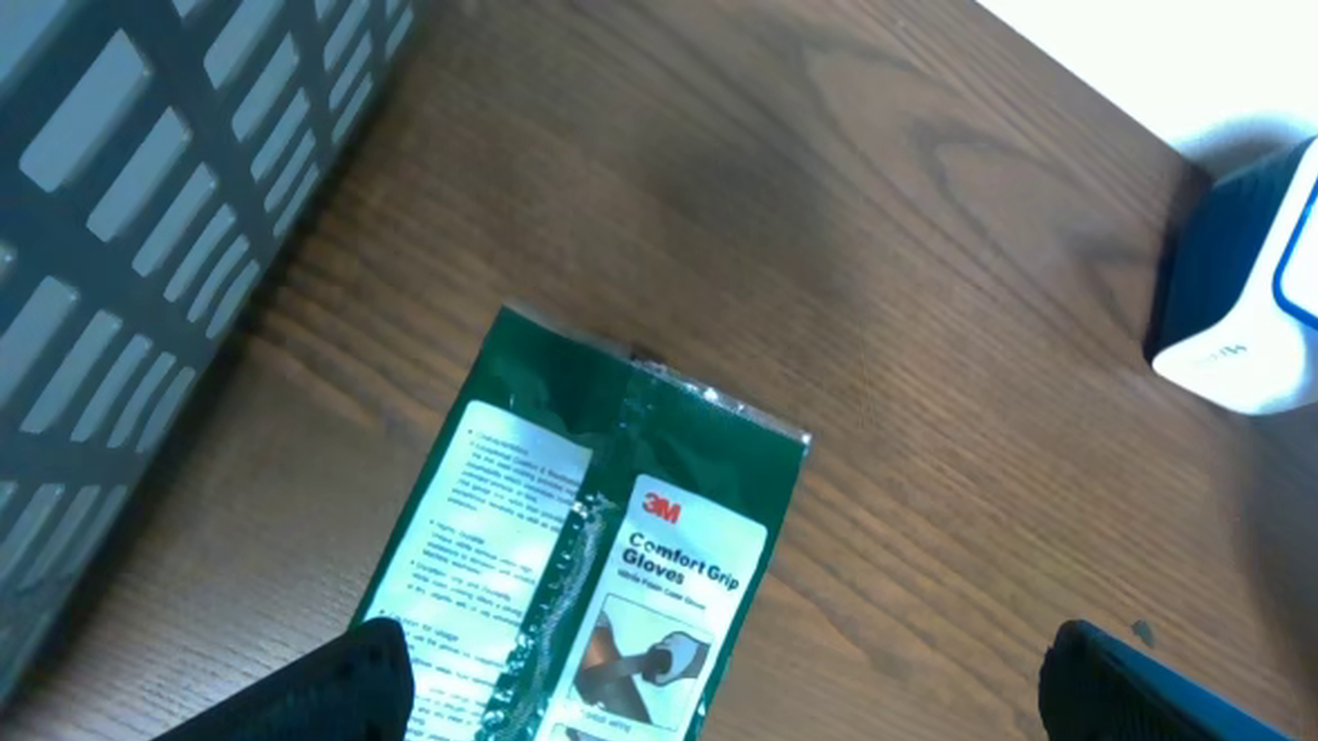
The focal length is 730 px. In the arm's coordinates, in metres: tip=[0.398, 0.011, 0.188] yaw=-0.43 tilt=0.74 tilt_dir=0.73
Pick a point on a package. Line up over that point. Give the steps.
Package: at (585, 540)
Going straight down, the gripper lands at: (545, 593)
Error right in the image: about 0.014 m
Error up in the image: about 0.018 m
Image right, in the arm's axes = (cos(yaw), sin(yaw)) = (cos(-0.43), sin(-0.43)) = (0.909, -0.417)
Image up, in the arm's axes = (-sin(yaw), cos(yaw)) = (0.417, 0.909)
Move = error right * image right + error up * image up = 0.014 * (0.909, -0.417) + 0.018 * (0.417, 0.909) = (0.020, 0.011) m
Goal = tip + move = (0.398, 0.011) + (0.020, 0.011) = (0.418, 0.022) m
Distance to move = sqrt(0.020^2 + 0.011^2) = 0.023 m
Lined up before the move (within 0.02 m)? 0.023 >= 0.02, so no
